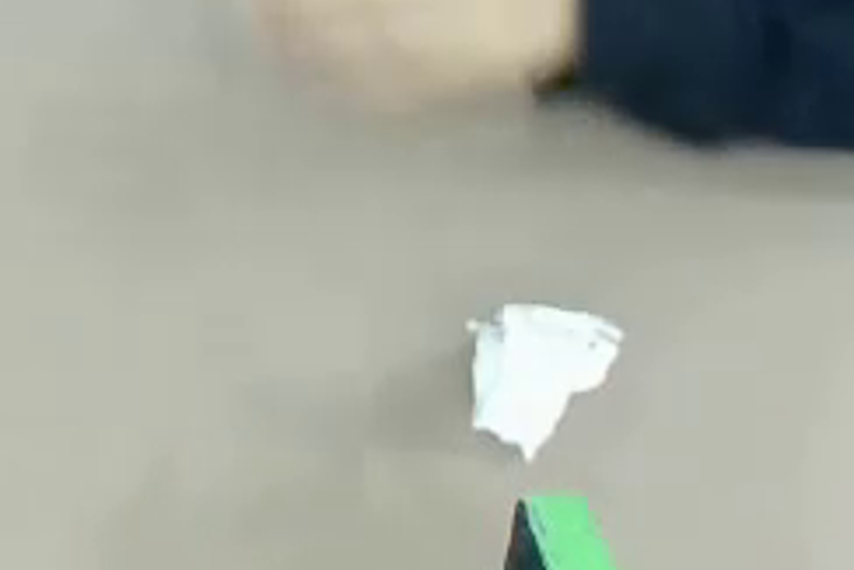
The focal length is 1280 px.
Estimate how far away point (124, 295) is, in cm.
56.0
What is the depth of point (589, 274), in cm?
55.2
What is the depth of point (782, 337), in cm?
54.1
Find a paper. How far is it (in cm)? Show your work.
Location: (544, 358)
Endpoints: (473, 424), (574, 312)
Size in the image = √((574 - 473)² + (424 - 312)²) = 151 px
Real size ≈ 6.6 cm
Depth = focal length × real size / size in the image = 1280 × 6.6 / 151 = 55.9 cm
